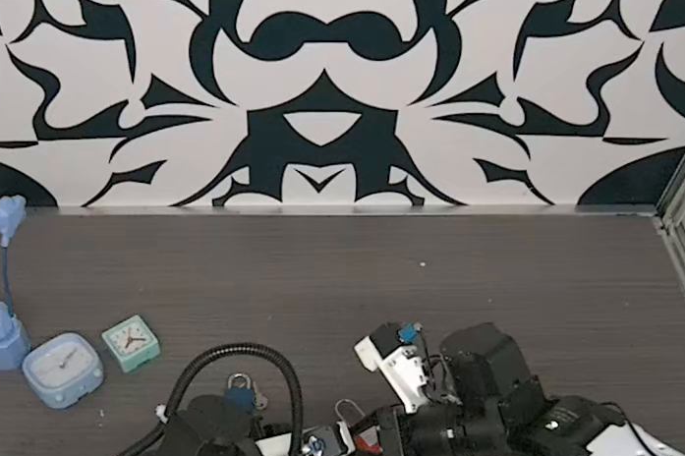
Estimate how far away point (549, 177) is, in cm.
124.6
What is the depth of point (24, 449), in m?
0.967
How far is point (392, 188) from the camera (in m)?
1.247
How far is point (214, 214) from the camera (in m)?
1.275
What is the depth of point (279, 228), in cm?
128.9
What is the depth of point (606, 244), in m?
1.249
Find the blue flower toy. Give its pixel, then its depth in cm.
(2, 342), 99.9 cm
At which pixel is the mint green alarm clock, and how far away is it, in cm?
(132, 339), 104.9 cm
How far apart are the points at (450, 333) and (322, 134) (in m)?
0.574
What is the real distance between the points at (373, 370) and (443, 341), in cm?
9.8
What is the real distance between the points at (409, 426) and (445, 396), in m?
0.046
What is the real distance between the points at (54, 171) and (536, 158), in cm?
78.9
